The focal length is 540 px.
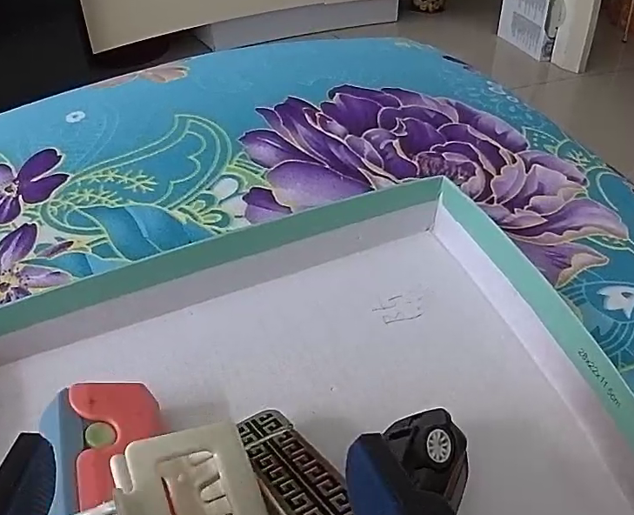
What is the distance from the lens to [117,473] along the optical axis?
12.5 cm

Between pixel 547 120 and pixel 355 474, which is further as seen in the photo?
pixel 547 120

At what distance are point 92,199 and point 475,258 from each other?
0.19 metres

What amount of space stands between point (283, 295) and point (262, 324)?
0.02 meters

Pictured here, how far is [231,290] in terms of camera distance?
0.22 m

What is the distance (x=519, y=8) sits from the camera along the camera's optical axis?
148.0 centimetres

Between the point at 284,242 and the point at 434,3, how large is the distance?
1738mm

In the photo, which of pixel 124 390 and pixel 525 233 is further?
pixel 525 233

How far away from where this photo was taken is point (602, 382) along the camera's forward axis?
17.4cm

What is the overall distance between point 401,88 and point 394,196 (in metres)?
0.15

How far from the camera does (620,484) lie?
0.17m

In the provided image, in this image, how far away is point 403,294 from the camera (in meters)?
0.23

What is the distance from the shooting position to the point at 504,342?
21.2 centimetres

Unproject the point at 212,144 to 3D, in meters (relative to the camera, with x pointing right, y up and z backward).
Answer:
(-0.058, 0.065, -0.296)

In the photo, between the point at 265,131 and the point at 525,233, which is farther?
the point at 265,131

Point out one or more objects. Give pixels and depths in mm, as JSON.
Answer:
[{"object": "shallow box", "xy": [487, 230], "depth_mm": 222}, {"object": "blue flowered cloth", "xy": [113, 160], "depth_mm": 286}, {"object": "toy car", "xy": [430, 447], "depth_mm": 144}, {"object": "harmonica", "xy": [309, 512], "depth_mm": 123}]

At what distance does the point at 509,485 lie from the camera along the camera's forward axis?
0.17 m

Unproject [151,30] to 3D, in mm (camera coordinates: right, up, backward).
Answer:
(-374, 562, -1171)
